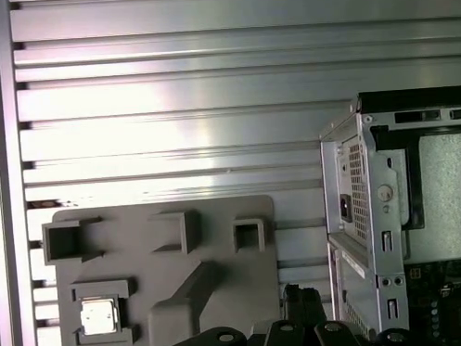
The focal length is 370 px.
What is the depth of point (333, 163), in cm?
36.3
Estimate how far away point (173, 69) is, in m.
0.369
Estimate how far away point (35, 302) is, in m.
0.368
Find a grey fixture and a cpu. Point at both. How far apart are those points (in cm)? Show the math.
Grey fixture: at (158, 271), depth ≈ 36.3 cm
Cpu: at (96, 316), depth ≈ 34.9 cm
Offset across the image ≈ 6.8 cm
Depth offset = 36.3 - 34.9 = 1.4 cm
Distance = sqrt(offset across the image^2 + depth offset^2) = sqrt(6.8^2 + 1.4^2) = 6.9 cm
